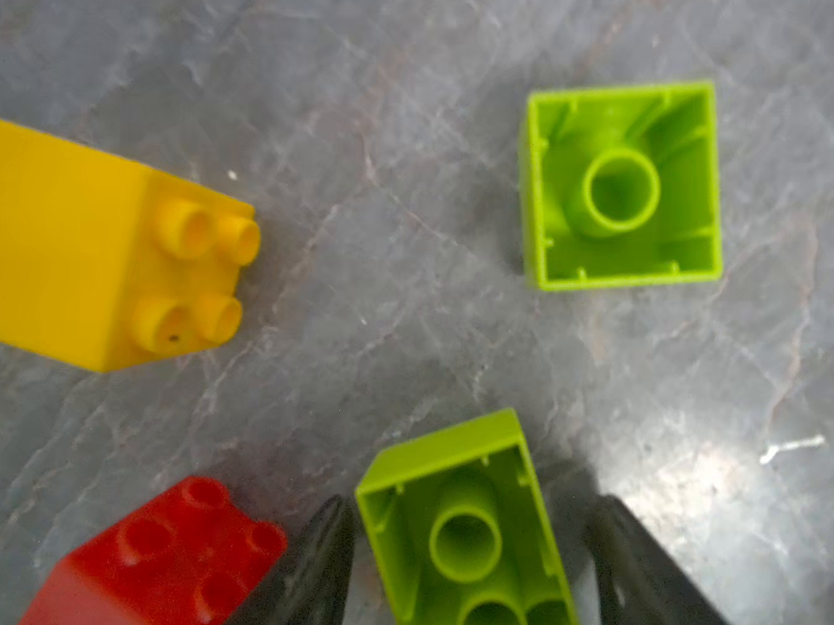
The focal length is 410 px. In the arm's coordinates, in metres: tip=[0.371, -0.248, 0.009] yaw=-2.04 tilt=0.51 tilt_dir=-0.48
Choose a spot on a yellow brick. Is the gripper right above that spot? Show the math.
Yellow brick: at (53, 247)
Going straight down, the gripper lands at: (472, 531)
Error right in the image ≈ -0.065 m
Error up in the image ≈ 0.057 m
Image right, in the arm's axes = (cos(yaw), sin(yaw)) = (cos(-2.04), sin(-2.04)) = (-0.452, -0.892)
Image up, in the arm's axes = (-sin(yaw), cos(yaw)) = (0.892, -0.452)
Move = error right * image right + error up * image up = -0.065 * (-0.452, -0.892) + 0.057 * (0.892, -0.452) = (0.080, 0.032) m
New position = tip + move = (0.371, -0.248) + (0.080, 0.032) = (0.451, -0.216) m
Length of the move = sqrt(0.080^2 + 0.032^2) = 0.086 m
Lined up (within 0.02 m)? 0.086 >= 0.02, so no
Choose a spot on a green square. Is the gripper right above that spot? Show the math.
Green square: at (625, 224)
Going straight down, the gripper lands at: (472, 531)
Error right in the image ≈ 0.028 m
Error up in the image ≈ 0.061 m
Image right, in the arm's axes = (cos(yaw), sin(yaw)) = (cos(-2.04), sin(-2.04)) = (-0.452, -0.892)
Image up, in the arm's axes = (-sin(yaw), cos(yaw)) = (0.892, -0.452)
Move = error right * image right + error up * image up = 0.028 * (-0.452, -0.892) + 0.061 * (0.892, -0.452) = (0.042, -0.053) m
New position = tip + move = (0.371, -0.248) + (0.042, -0.053) = (0.413, -0.301) m
Length of the move = sqrt(0.042^2 + (-0.053)^2) = 0.068 m
Lined up (within 0.02 m)? 0.068 >= 0.02, so no
